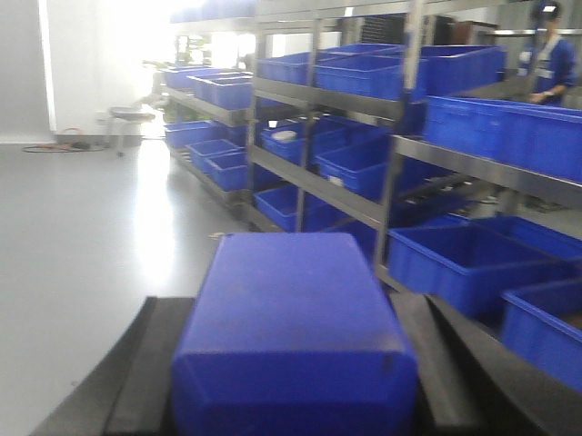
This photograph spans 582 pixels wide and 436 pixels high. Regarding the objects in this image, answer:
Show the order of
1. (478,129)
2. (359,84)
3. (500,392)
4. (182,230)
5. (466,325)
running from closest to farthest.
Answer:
(500,392)
(466,325)
(478,129)
(359,84)
(182,230)

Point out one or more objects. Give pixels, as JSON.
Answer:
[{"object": "person", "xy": [546, 54]}]

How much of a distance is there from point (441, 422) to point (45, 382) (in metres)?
1.818

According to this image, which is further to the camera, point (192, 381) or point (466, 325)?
point (466, 325)

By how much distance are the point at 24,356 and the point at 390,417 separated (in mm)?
1973

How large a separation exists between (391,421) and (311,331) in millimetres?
19

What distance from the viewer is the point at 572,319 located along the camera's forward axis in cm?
119.8

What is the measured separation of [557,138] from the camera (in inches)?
40.97

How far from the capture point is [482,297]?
129.0 cm

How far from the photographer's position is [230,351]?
0.075 meters

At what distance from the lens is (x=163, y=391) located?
78 mm

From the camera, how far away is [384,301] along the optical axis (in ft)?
0.293

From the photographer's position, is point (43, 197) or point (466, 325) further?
point (43, 197)

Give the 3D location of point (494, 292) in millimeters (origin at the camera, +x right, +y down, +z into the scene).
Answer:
(590, 259, 1304)

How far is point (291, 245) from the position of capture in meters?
0.117

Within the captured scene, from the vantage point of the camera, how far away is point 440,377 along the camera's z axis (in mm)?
85

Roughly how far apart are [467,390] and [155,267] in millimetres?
2471

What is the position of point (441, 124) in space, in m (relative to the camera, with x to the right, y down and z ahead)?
(0.452, -0.233, 1.339)
